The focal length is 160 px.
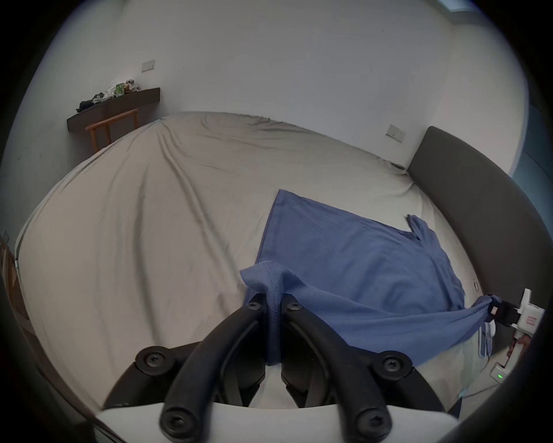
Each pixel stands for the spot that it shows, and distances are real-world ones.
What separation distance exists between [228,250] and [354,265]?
0.243m

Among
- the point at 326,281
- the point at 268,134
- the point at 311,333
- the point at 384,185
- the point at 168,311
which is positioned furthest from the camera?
the point at 268,134

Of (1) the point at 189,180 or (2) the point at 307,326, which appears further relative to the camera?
(1) the point at 189,180

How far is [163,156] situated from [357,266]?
0.662 metres

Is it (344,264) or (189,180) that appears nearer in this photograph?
(344,264)

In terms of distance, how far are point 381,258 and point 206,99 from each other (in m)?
1.454

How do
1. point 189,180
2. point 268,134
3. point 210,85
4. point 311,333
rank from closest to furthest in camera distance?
point 311,333 → point 189,180 → point 268,134 → point 210,85

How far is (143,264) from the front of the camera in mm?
212

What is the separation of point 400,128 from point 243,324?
1.510 metres

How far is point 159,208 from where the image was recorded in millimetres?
300

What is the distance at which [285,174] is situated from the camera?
504mm

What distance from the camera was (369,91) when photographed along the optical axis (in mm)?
785

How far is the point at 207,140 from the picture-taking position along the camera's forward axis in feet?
1.943

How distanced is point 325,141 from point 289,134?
0.797 feet

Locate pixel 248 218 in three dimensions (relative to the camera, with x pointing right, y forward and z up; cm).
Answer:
(-5.8, 34.0, 0.9)

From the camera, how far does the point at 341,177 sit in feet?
1.935

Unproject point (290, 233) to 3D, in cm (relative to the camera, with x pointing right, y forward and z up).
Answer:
(2.9, 33.4, -2.3)

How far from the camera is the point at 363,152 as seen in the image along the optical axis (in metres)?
1.051

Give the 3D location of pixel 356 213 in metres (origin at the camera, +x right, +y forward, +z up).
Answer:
(0.232, 0.443, 0.027)

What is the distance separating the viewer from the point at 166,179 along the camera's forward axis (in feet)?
1.220

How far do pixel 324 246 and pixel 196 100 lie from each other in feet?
4.646

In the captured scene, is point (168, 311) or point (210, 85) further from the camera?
point (210, 85)

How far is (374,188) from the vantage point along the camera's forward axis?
60.6 cm
